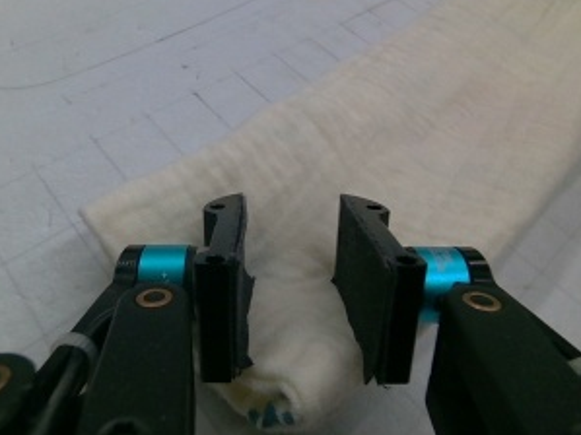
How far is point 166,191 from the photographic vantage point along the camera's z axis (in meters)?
0.11

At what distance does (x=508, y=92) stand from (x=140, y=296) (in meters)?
0.16

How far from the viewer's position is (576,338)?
0.405 feet

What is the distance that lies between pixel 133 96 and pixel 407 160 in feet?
0.31

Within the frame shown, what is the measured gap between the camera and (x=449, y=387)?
67 millimetres

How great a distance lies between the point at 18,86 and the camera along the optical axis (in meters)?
0.14

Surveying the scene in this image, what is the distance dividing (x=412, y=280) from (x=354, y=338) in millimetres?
25

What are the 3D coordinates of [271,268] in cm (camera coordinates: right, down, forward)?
(-0.5, 1.2, 10.1)

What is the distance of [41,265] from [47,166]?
34mm

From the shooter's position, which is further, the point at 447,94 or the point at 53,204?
the point at 447,94

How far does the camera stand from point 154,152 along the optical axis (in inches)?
5.24

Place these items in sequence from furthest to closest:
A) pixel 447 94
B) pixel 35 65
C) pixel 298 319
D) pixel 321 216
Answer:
pixel 447 94 → pixel 35 65 → pixel 321 216 → pixel 298 319

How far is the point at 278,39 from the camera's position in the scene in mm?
175

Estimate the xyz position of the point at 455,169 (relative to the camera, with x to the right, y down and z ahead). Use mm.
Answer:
(50, -15, 135)

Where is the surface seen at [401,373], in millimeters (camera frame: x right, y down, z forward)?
(19, 27, 76)

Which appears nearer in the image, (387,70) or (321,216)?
(321,216)

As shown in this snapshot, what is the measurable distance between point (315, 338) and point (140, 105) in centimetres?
10.1

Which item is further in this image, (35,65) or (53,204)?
(35,65)

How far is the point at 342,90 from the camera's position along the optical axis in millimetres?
158

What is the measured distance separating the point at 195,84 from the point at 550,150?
0.13 meters

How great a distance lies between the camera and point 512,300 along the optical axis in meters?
0.07

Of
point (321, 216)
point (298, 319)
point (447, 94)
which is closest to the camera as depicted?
point (298, 319)

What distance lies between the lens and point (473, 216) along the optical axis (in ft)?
0.40
